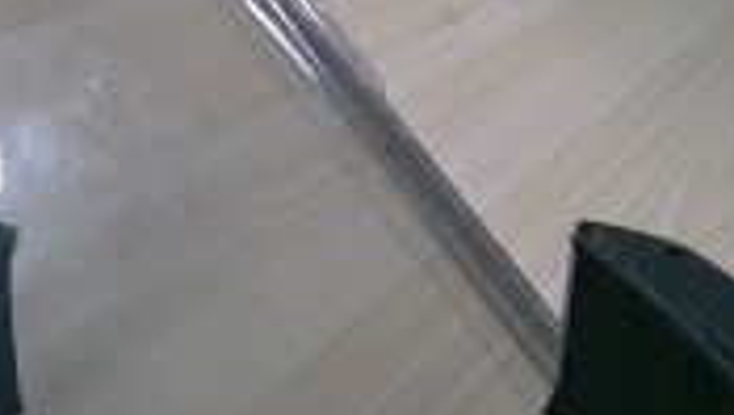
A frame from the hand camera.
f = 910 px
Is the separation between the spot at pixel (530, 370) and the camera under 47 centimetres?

Yes

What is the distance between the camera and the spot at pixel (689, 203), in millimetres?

It's roughly 258 millimetres from the lens.

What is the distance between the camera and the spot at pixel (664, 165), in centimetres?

Around 25.9 centimetres.

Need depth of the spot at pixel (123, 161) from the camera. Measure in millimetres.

Roughly 162 millimetres from the viewpoint.

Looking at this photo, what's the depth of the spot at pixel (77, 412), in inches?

The depth is 5.4 inches.

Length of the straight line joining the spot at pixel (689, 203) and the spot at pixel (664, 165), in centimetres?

roughly 1.2 centimetres

